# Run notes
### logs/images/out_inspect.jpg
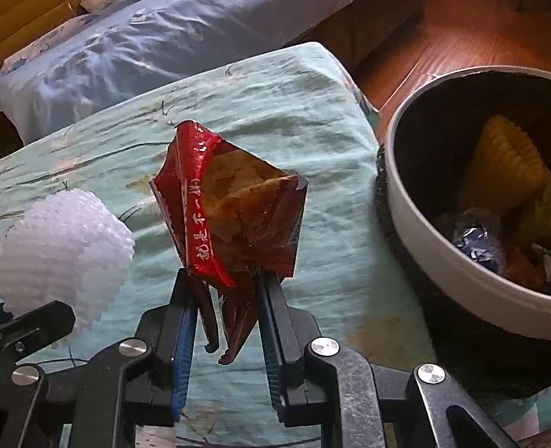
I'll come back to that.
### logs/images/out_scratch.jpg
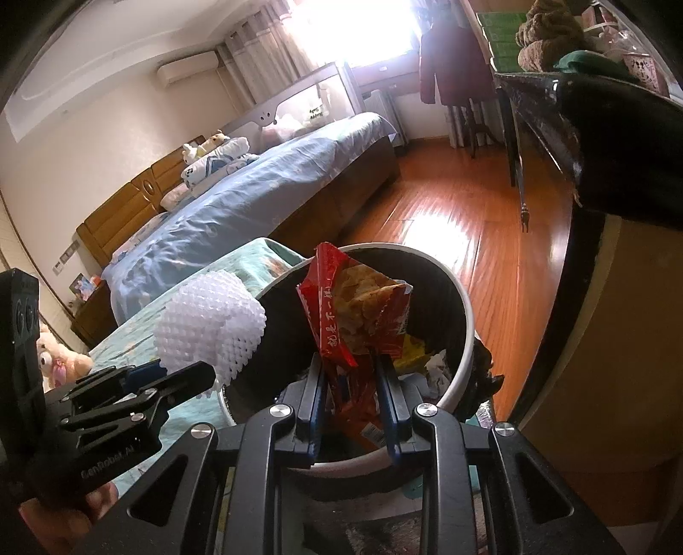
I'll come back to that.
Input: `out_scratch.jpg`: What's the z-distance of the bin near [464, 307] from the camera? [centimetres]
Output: The camera sees the bin near [464, 307] at a depth of 15.5 cm.
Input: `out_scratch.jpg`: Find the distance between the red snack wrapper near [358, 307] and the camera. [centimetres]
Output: The camera sees the red snack wrapper near [358, 307] at a depth of 11.1 cm.
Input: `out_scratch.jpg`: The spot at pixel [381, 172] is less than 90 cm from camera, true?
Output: Nope.
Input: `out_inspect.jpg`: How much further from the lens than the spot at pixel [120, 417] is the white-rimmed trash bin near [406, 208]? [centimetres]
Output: The white-rimmed trash bin near [406, 208] is farther from the camera than the spot at pixel [120, 417] by 10.4 cm.
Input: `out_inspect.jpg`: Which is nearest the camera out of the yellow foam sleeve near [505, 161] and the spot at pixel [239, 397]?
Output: Looking at the yellow foam sleeve near [505, 161] and the spot at pixel [239, 397], the camera sits closer to the spot at pixel [239, 397].
